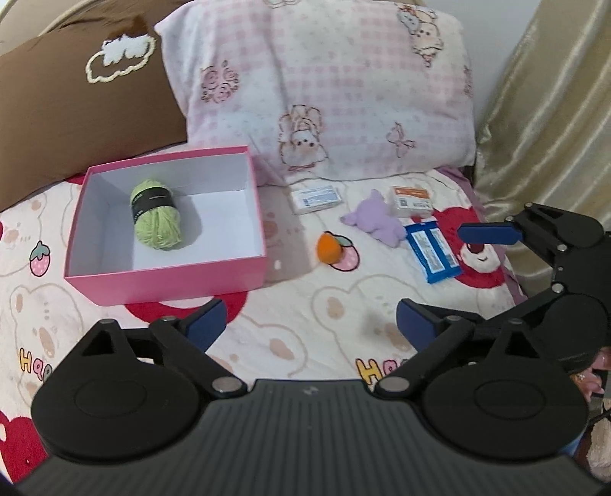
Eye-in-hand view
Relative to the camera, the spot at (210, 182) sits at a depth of 0.48 metres.
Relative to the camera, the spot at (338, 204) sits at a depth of 0.53 metres.
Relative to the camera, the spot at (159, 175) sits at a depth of 0.42 metres.
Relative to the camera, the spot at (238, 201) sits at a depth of 0.50 metres.
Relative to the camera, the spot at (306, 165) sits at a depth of 0.53 metres.
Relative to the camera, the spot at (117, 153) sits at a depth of 0.48 metres.
